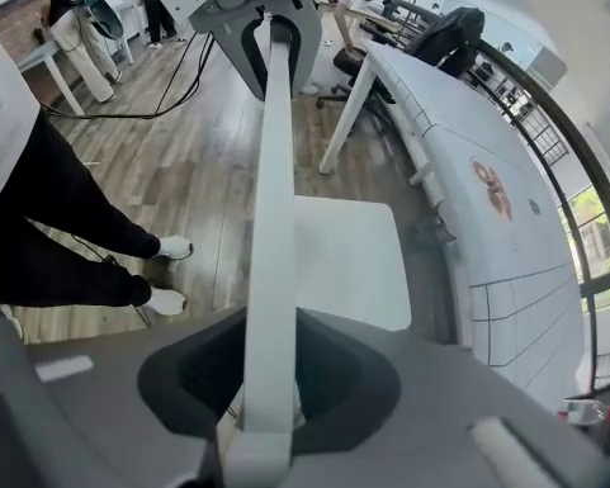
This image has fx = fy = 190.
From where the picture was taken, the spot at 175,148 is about 37.9 in away.
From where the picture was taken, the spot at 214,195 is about 37.2 in away.
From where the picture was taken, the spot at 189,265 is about 32.1 in away.
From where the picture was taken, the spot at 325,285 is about 20.3 in away.
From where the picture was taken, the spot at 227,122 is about 44.2 in away.
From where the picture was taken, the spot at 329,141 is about 50.1 in away.
